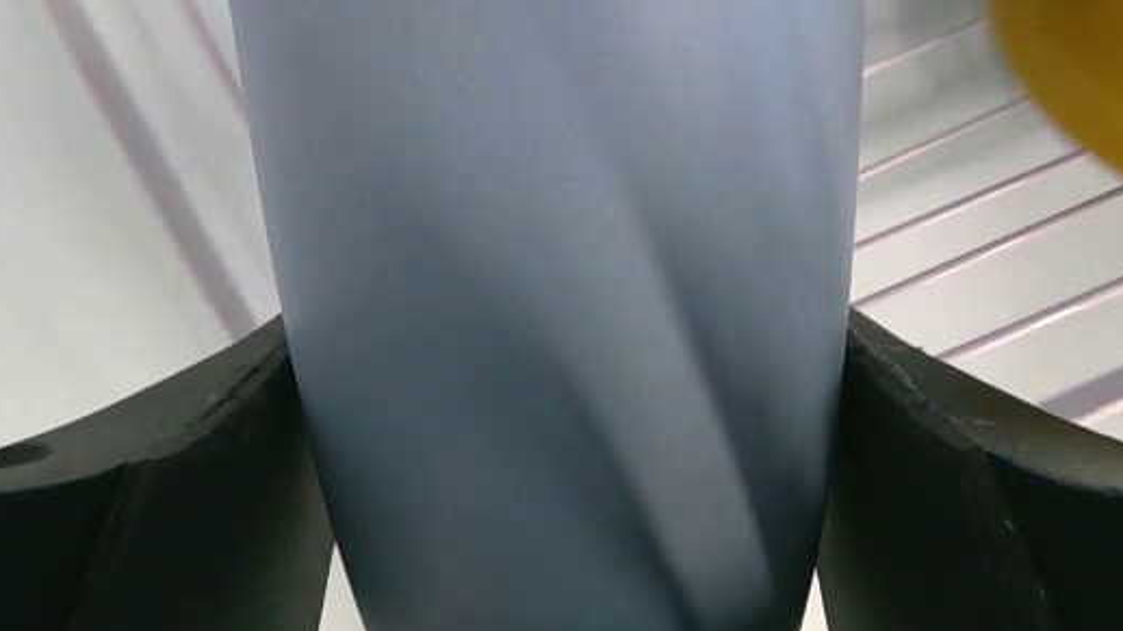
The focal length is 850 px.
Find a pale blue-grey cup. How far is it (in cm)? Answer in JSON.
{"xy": [558, 298], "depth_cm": 8.1}
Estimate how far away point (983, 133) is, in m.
0.277
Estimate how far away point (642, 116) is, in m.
0.077
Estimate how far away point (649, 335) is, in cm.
8.3
